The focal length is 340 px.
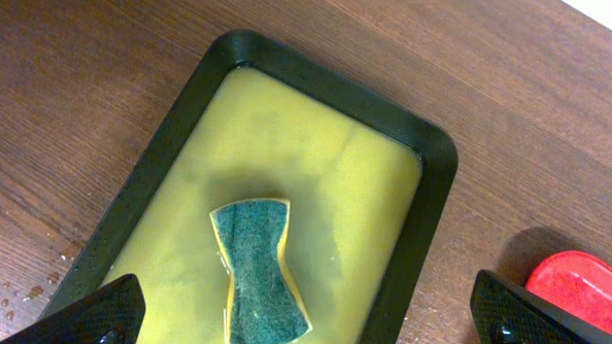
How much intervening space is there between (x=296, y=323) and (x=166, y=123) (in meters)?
0.154

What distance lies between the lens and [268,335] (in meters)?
0.200

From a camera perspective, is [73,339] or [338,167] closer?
[73,339]

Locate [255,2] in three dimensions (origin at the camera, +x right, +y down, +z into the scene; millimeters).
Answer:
(-43, -144, 284)

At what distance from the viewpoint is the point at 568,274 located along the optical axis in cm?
26.8

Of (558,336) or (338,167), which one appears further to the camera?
(338,167)

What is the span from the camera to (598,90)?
1.057 ft

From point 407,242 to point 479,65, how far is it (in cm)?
18.6

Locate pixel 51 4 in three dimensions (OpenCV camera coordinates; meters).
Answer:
(-0.196, -0.128, 0.257)

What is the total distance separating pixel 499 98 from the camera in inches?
11.85

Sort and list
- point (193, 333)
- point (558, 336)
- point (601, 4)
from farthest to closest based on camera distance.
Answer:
point (601, 4), point (193, 333), point (558, 336)

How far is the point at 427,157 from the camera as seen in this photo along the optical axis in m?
0.261

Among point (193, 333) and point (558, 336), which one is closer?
point (558, 336)

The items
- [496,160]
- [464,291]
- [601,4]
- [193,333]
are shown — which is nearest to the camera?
[193,333]

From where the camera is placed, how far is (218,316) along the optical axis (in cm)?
22.2

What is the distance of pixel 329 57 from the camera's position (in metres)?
0.283

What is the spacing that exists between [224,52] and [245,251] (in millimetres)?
145

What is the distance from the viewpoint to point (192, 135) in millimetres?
246

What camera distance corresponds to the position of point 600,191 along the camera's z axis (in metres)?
0.297

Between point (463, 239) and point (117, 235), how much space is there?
252mm

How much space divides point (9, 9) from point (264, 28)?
0.619ft

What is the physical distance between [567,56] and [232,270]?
0.370 metres

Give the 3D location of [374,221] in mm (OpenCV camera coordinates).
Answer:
(52, 38, 252)
